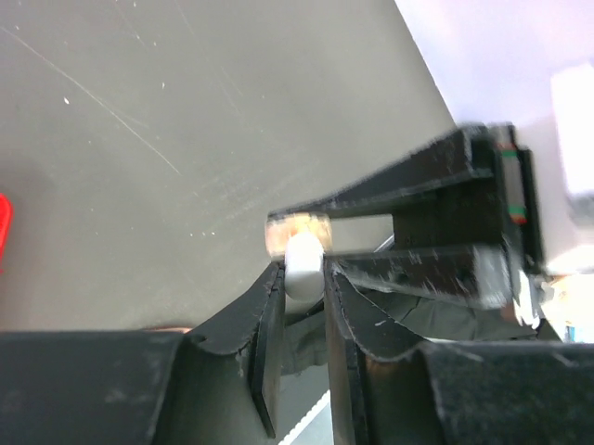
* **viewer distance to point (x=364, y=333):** 78 mm
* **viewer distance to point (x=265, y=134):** 536 mm
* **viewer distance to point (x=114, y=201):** 435 mm
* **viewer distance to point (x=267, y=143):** 535 mm
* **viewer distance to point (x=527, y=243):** 139 mm
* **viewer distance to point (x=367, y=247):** 605 mm
